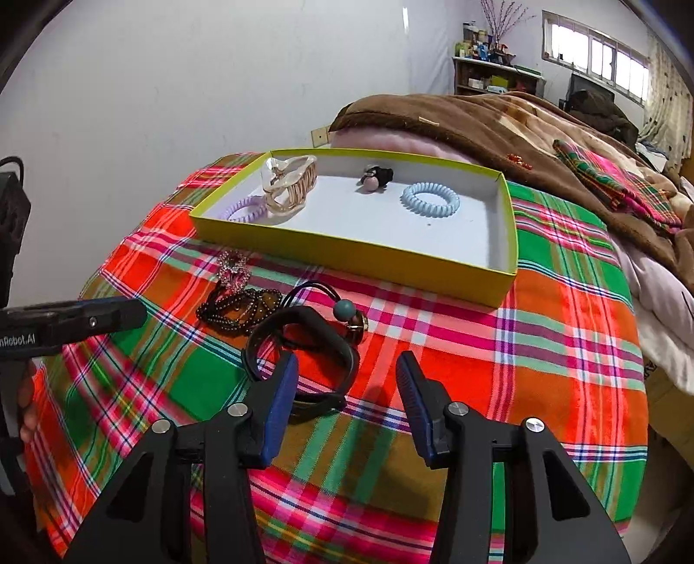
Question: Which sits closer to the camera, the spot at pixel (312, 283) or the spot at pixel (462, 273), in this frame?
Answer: The spot at pixel (462, 273) is closer.

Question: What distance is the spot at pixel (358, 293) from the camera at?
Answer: It's about 18.0 cm away.

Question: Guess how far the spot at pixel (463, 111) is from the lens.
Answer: Depth: 44.4 cm.

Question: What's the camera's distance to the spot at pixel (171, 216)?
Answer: Around 28.7 cm.

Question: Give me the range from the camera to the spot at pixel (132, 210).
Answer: Somewhere near 68.3 cm.

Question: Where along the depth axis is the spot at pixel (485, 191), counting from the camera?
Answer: Approximately 23.2 cm.

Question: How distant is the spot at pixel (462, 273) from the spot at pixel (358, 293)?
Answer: Approximately 7.0 cm.

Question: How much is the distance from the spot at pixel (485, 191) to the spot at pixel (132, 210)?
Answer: I get 100.8 cm.

